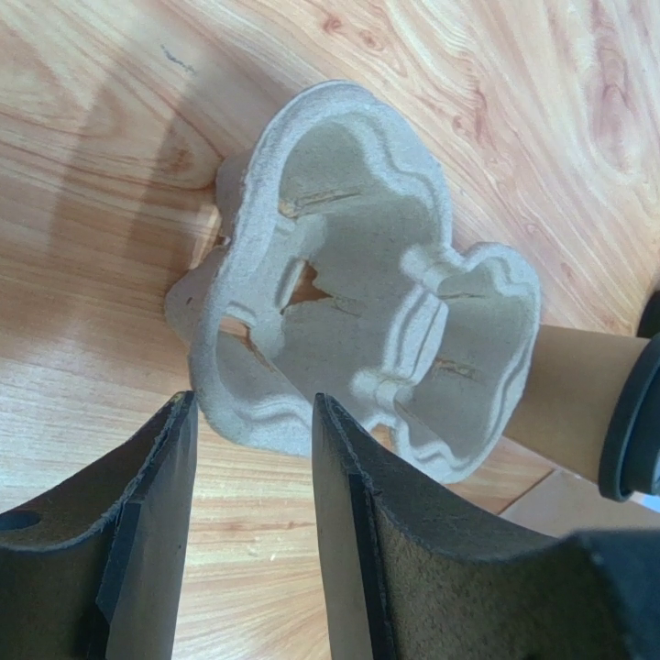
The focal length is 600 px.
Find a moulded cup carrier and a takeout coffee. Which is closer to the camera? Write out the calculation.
Moulded cup carrier: at (352, 316), depth ~ 20.7 cm
Takeout coffee: at (575, 396), depth ~ 29.3 cm
Comparison: 20.7 < 29.3
Answer: moulded cup carrier
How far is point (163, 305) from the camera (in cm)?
18.9
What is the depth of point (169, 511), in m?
0.098
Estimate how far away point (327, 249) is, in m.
0.212
